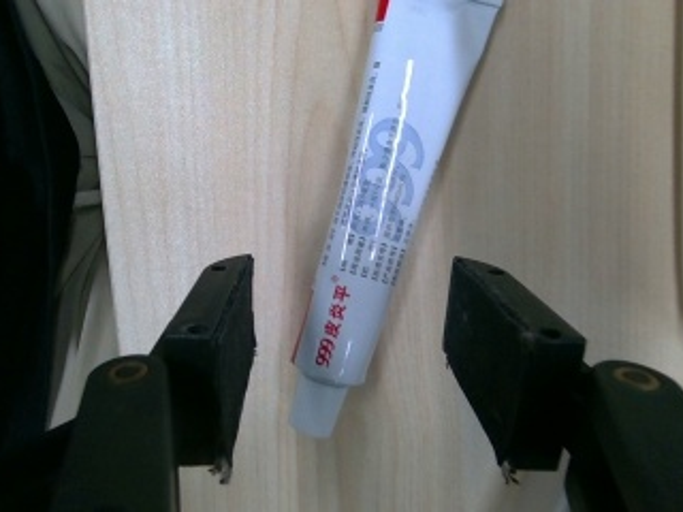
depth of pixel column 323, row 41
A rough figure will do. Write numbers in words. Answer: Fourteen centimetres.
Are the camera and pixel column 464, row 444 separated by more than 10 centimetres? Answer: Yes.
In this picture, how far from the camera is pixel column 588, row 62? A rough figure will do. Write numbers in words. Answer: Fourteen centimetres.
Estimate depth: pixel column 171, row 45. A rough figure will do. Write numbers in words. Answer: Thirteen centimetres.
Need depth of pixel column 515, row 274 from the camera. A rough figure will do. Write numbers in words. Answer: Fifteen centimetres.
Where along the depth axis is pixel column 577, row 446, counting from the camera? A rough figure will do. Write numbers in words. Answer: Seven centimetres.
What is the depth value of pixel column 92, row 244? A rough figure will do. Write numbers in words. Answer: Twenty-three centimetres.
